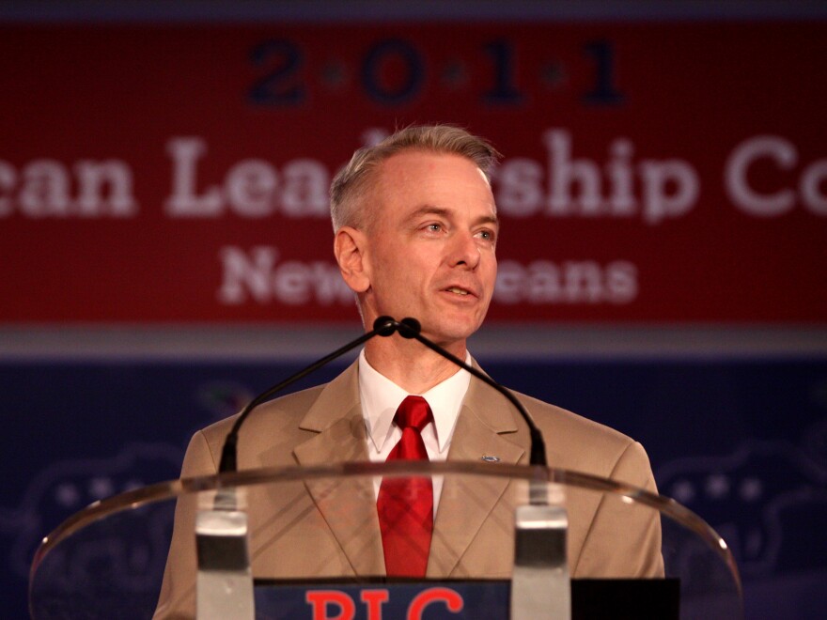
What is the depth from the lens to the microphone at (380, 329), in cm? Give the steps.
Edge pixels: (219, 469), (391, 318)
Real size across the view ≈ 19.7 cm
Size in the image = √((391 - 219)² + (469 - 318)²) = 229 px
Focal length ≈ 7840 px
Distance = focal length × real size / size in the image = 7840 × 19.7 / 229 = 674.4 cm
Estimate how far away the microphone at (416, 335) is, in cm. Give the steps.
Edge pixels: (400, 320), (547, 466)
Real size across the view ≈ 17.9 cm
Size in the image = √((547 - 400)² + (466 - 320)²) = 207 px
Distance = focal length × real size / size in the image = 7840 × 17.9 / 207 = 678.0 cm
